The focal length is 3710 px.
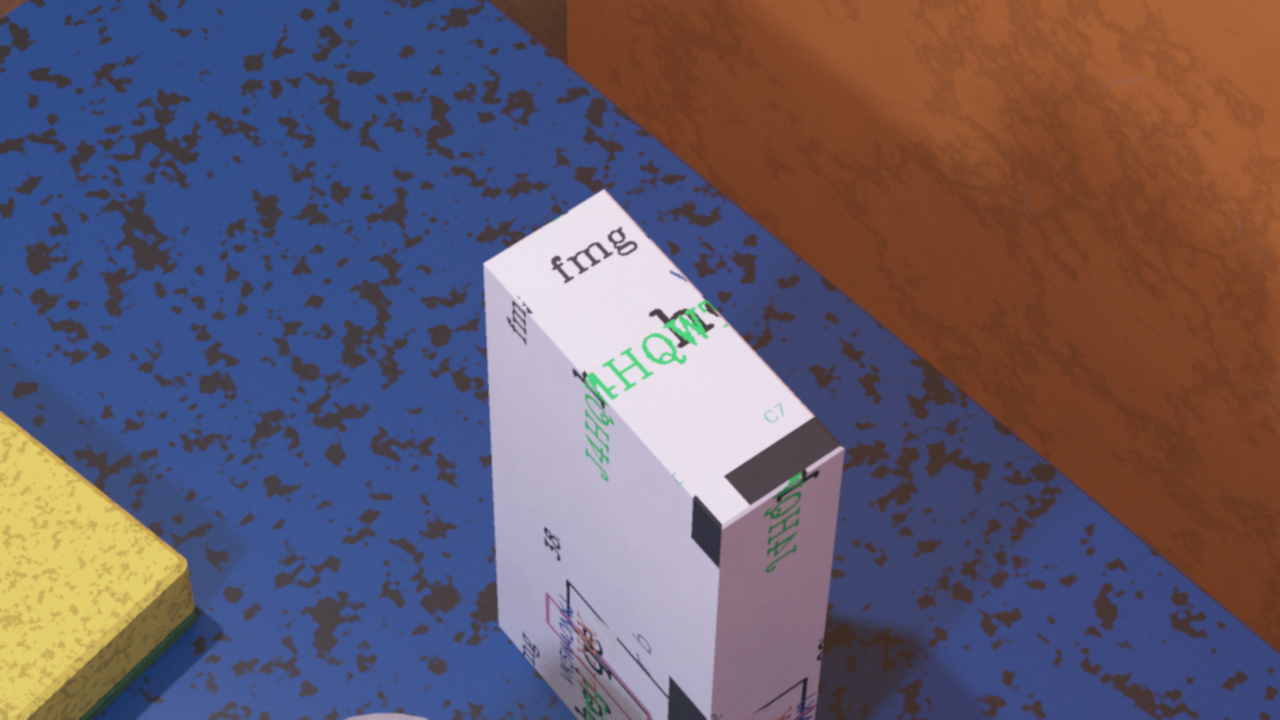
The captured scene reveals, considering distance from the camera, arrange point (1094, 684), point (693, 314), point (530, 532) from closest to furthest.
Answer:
point (693, 314) < point (530, 532) < point (1094, 684)

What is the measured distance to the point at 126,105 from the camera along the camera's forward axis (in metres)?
1.157

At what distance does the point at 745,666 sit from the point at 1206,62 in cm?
32.5

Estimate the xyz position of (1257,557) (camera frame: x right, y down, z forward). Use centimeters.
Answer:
(22.2, 7.1, 133.2)

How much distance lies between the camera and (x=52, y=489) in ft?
3.419

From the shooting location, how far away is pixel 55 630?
3.339 ft

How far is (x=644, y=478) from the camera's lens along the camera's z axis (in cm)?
88.9

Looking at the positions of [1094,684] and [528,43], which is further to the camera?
[528,43]

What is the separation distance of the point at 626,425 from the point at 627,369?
0.015 meters

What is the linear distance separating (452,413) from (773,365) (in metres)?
0.097

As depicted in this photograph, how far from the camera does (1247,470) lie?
51.18 inches

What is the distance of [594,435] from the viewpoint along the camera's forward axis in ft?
2.962

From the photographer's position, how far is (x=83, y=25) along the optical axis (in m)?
1.174

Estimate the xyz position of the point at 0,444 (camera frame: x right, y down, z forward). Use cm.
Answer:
(-18.1, 2.4, 105.0)

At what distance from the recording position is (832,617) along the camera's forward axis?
1.061 metres

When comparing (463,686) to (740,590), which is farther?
(463,686)

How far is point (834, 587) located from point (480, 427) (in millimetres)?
116
